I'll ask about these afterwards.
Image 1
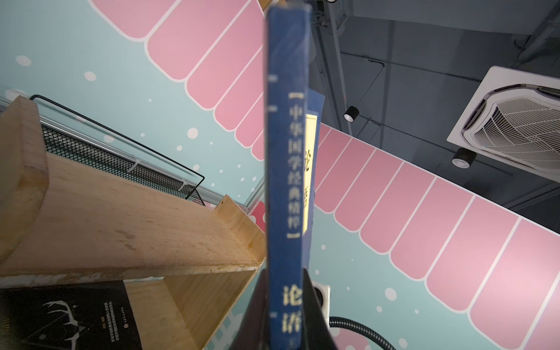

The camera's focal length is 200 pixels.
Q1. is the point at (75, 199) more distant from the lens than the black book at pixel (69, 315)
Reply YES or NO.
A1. NO

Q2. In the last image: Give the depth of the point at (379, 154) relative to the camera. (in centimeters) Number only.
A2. 74.6

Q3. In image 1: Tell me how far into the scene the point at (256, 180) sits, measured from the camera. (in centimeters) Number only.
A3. 86.8

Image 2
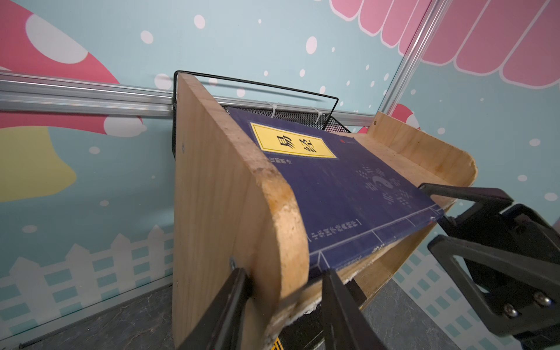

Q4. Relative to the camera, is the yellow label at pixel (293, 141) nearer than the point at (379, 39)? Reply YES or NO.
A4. YES

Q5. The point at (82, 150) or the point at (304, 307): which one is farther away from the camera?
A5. point at (82, 150)

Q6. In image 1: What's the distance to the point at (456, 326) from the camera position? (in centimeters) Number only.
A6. 51.1

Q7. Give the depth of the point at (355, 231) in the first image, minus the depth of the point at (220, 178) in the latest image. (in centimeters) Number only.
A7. 56.8

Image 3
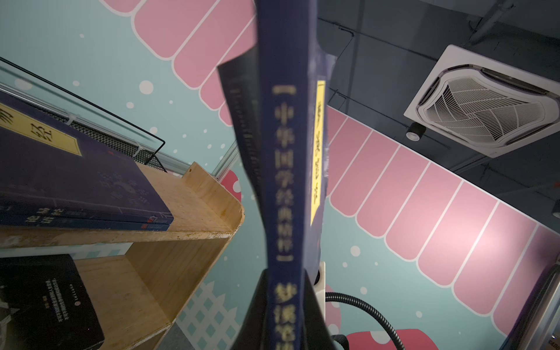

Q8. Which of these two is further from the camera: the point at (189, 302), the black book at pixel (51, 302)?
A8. point at (189, 302)

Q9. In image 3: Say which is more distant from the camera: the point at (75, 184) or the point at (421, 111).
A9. point at (421, 111)

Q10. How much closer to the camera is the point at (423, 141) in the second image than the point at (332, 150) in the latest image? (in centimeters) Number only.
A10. 38.5

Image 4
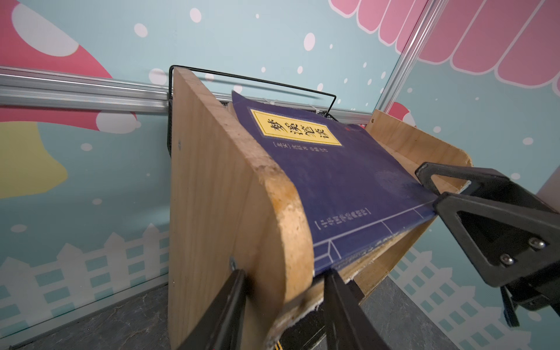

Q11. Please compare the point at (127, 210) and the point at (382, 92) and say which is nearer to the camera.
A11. point at (127, 210)

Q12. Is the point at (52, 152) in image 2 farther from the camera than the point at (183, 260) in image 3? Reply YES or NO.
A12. NO

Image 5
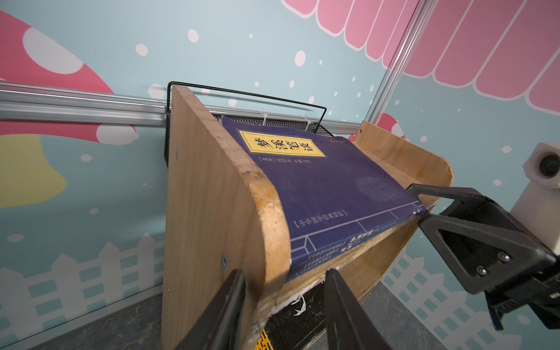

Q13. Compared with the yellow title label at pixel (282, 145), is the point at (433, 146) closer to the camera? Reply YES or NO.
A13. NO

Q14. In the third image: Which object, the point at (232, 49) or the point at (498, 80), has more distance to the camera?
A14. point at (498, 80)

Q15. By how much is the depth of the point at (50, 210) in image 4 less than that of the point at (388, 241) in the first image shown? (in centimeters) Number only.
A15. 33.6

